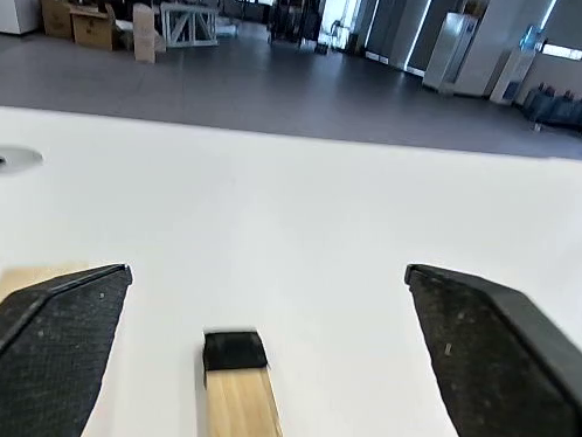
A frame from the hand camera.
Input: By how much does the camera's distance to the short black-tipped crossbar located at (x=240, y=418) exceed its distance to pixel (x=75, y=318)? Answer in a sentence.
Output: Compared with pixel (x=75, y=318), the short black-tipped crossbar located at (x=240, y=418) is farther from the lens by 5.2 cm.
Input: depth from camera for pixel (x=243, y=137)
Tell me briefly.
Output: Looking through the camera, pixel (x=243, y=137) is about 41.1 cm away.
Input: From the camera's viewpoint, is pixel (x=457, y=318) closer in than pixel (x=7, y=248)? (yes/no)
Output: yes
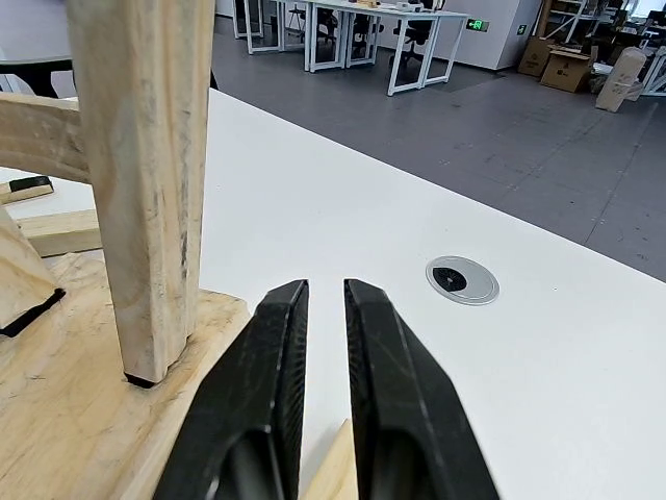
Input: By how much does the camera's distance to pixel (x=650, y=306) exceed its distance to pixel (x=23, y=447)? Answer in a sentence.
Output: Compared with pixel (x=23, y=447), pixel (x=650, y=306) is farther from the lens by 13.0 cm.
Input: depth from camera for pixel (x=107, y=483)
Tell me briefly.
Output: Looking through the camera, pixel (x=107, y=483) is about 12.5 cm away.
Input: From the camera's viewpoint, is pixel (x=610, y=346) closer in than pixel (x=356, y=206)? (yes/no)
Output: yes
